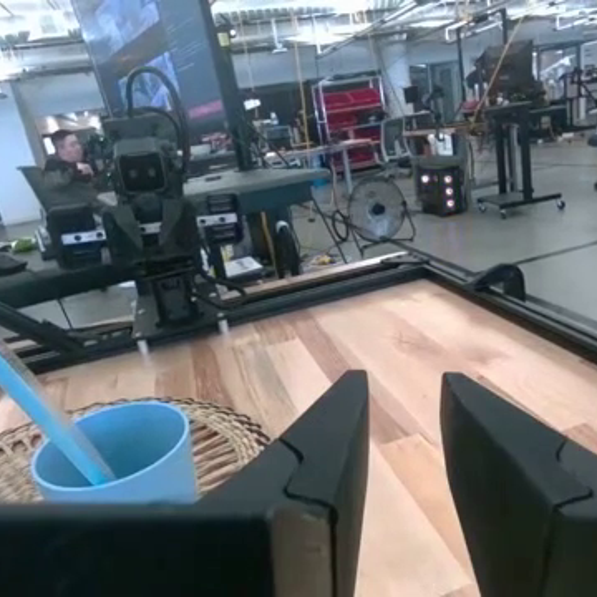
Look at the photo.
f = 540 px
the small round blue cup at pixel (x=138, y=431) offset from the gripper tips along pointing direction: 17.2 centimeters
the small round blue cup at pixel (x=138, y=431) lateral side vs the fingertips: left
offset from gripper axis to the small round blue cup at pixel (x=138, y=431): left 13.8 centimeters, then down 12.8 centimeters
